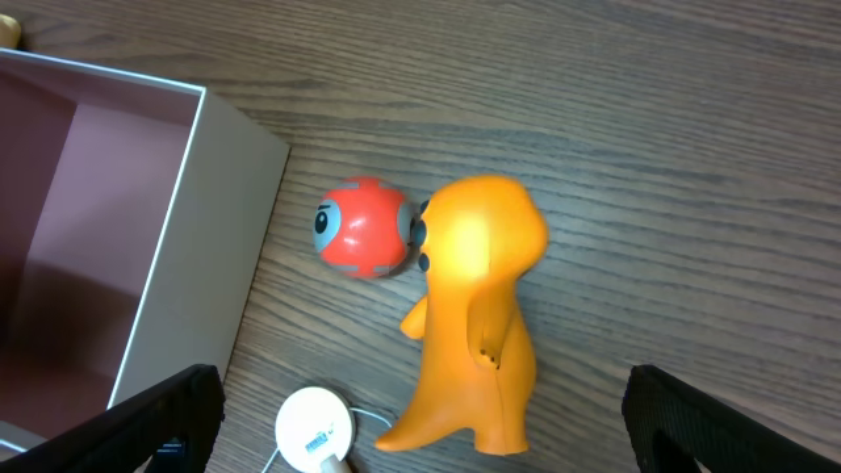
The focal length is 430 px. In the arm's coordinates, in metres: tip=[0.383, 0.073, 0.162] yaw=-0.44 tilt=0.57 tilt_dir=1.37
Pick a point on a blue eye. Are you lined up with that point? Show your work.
Blue eye: at (327, 225)
Going straight down, the gripper lands at: (451, 336)
Offset right in the picture ≈ -0.066 m
Offset up in the picture ≈ 0.056 m
Picture right, in the arm's axes = (cos(yaw), sin(yaw)) = (cos(-0.44), sin(-0.44)) = (0.905, -0.426)
Picture up, in the arm's axes = (-sin(yaw), cos(yaw)) = (0.426, 0.905)
Move = offset right × picture right + offset up × picture up = -0.066 × (0.905, -0.426) + 0.056 × (0.426, 0.905) = (-0.036, 0.079) m
Target = tip + move = (0.383, 0.073) + (-0.036, 0.079) = (0.347, 0.152) m
Length of the move = √((-0.036)² + 0.079²) = 0.087 m
Lined up (within 0.02 m)? 0.087 ≥ 0.02, so no
